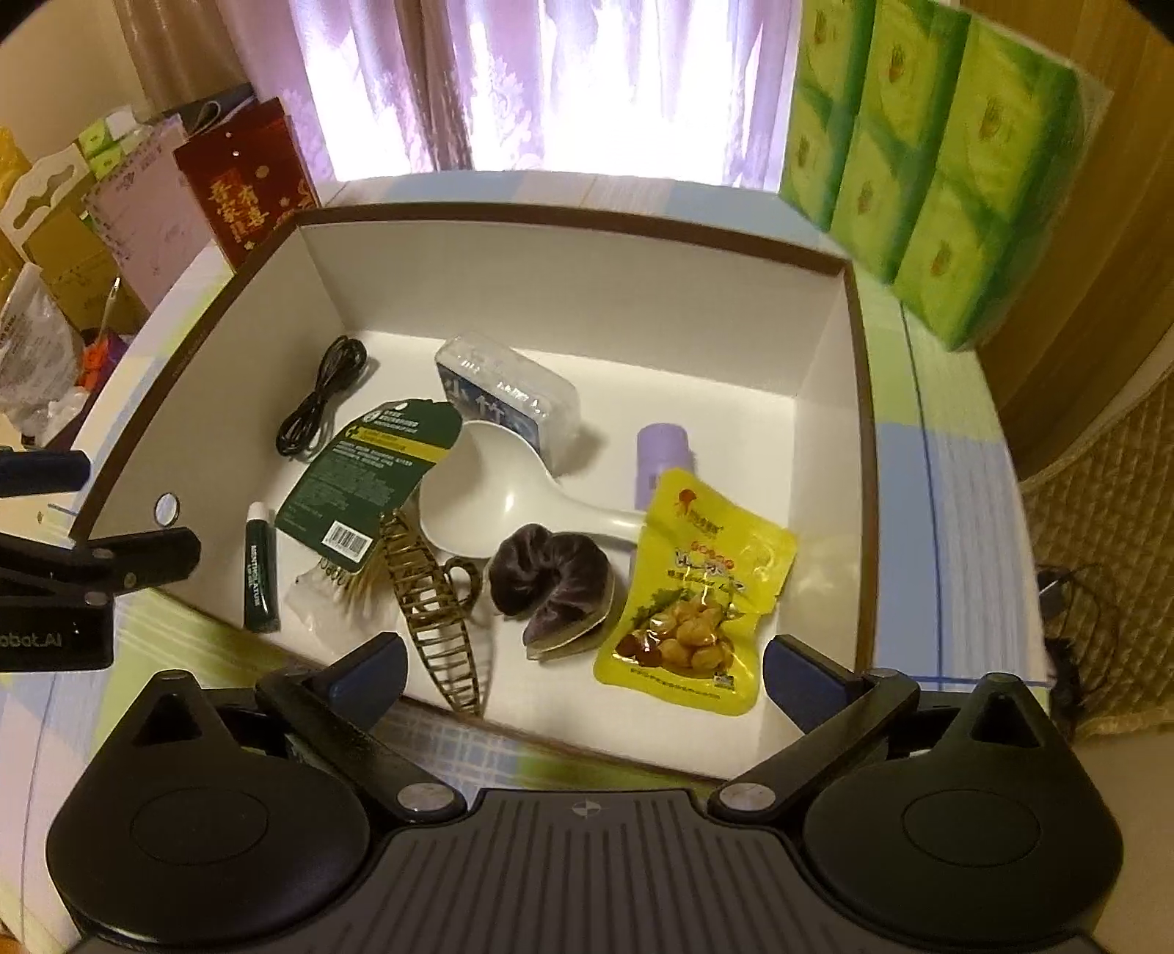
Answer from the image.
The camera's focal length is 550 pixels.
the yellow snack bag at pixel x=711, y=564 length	10.5 centimeters.
